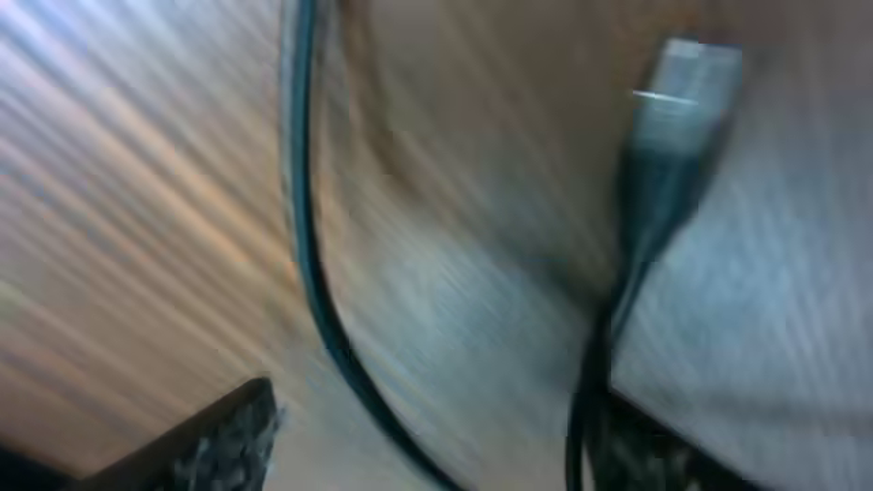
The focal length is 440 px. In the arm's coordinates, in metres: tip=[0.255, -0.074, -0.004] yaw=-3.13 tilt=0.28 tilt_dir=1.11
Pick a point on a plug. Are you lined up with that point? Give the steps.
Plug: at (678, 87)
Where the gripper would land: (439, 359)
Offset right in the picture: about 0.030 m
Offset up in the picture: about 0.067 m
Picture right, in the arm's axes = (cos(yaw), sin(yaw)) = (cos(-3.13), sin(-3.13)) = (-1.000, -0.012)
Picture up, in the arm's axes = (-sin(yaw), cos(yaw)) = (0.012, -1.000)
Move = offset right * picture right + offset up * picture up = 0.030 * (-1.000, -0.012) + 0.067 * (0.012, -1.000) = (-0.029, -0.067) m
Goal = tip + move = (0.255, -0.074) + (-0.029, -0.067) = (0.226, -0.141) m
Distance to move = sqrt((-0.029)^2 + (-0.067)^2) = 0.073 m
Lined up (within 0.02 m)? 0.073 >= 0.02, so no
